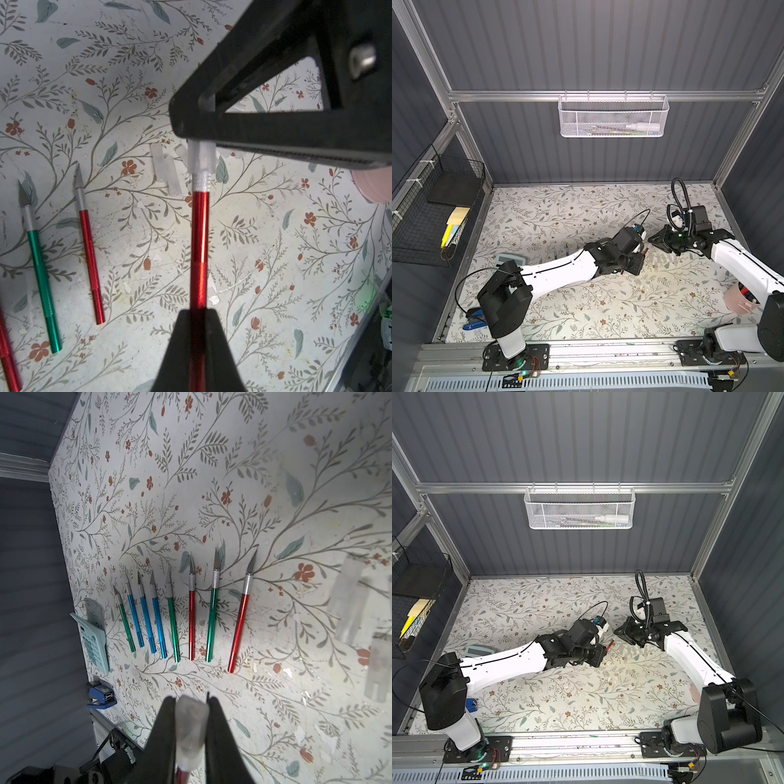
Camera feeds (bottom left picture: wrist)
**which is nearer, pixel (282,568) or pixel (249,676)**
Pixel (282,568).

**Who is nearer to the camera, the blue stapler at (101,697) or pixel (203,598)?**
Pixel (203,598).

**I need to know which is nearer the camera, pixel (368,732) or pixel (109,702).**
Pixel (368,732).

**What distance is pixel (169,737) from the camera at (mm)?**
Approx. 70 mm.

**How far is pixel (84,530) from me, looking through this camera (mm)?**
Approx. 524 mm.

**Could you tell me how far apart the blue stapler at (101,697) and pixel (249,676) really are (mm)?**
Approx. 458 mm.

